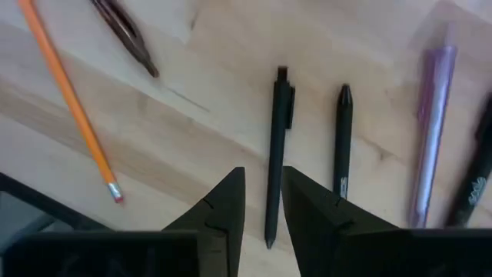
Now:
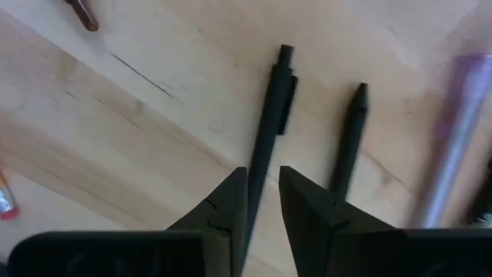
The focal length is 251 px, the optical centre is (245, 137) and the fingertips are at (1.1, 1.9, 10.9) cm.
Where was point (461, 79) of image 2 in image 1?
[431, 68]
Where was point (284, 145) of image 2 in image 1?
[293, 137]
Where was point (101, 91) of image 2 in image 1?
[165, 114]
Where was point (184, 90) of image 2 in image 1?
[216, 106]
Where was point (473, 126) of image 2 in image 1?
[446, 103]
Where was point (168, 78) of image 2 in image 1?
[205, 99]
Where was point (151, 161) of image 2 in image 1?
[202, 158]
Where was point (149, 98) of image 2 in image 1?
[195, 115]
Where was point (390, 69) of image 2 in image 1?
[369, 70]
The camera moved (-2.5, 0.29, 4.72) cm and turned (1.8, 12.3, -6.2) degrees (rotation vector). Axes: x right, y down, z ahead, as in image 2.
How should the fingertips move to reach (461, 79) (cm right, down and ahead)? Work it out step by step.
Same point in image 1: (431, 68)
Lens distortion: small
Without the rotation = (431, 68) rotated by (-1.8, -12.3, 6.2) degrees = (362, 99)
Shift in x = 362 - 461 = -99 px
Pixels from centre = 362 - 245 = 117 px
Depth = (focal length * move right - pixels from centre * move ahead) / shift = (251 * (-2.5) - 117 * 4.72) / (-99) = (-627.5 - 552.24) / (-99) = -1179.74 / (-99) = 11.9 cm
Right of the camera ≈ 10.4 cm
Down from the camera ≈ -2.8 cm
From the fingertips = (right, down, depth) - fingertips = (10.4, -2.8, 11.9) - (1.1, 1.9, 10.9) = (9.3, -4.7, 1.0) cm
Between the fingers? no
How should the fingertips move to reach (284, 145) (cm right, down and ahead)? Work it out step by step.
Same point in image 1: (293, 137)
Lens distortion: small
Without the rotation = (293, 137) rotated by (-1.8, -12.3, 6.2) degrees = (238, 147)
Shift in x = 238 - 284 = -46 px
Pixels from centre = 238 - 245 = -7 px
Depth = (focal length * move right - pixels from centre * move ahead) / shift = (251 * (-2.5) - (-7) * 4.72) / (-46) = (-627.5 - (-33.04)) / (-46) = -594.46 / (-46) = 12.9 cm
Right of the camera = (x - centre x) * depth / focal length = (284 - 245) * 12.9 / 251 = 2.0 cm
Down from the camera = (y - centre y) * depth / focal length = (145 - 137) * 12.9 / 251 = 0.4 cm
From the fingertips = (right, down, depth) - fingertips = (2.0, 0.4, 12.9) - (1.1, 1.9, 10.9) = (0.9, -1.5, 2.0) cm
Between the fingers? no
